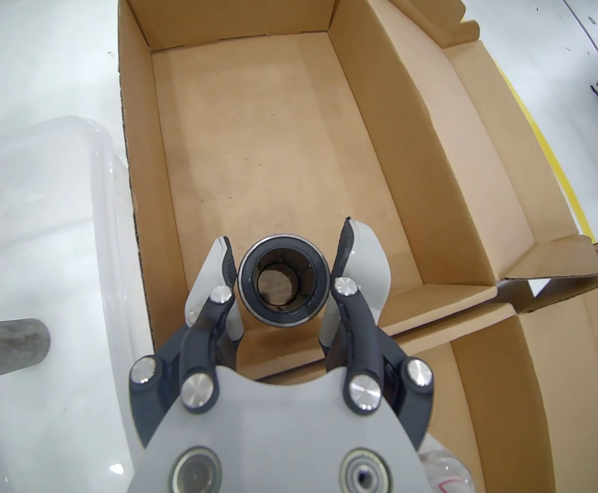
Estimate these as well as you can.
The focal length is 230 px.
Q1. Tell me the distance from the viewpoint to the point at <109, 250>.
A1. 9.3cm.

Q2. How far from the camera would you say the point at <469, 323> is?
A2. 12.8cm.

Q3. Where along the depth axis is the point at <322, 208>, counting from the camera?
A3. 20.6cm.

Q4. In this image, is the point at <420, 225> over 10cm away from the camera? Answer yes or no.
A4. Yes.

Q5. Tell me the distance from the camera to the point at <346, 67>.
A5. 23.5cm.

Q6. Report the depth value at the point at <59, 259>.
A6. 17.9cm.

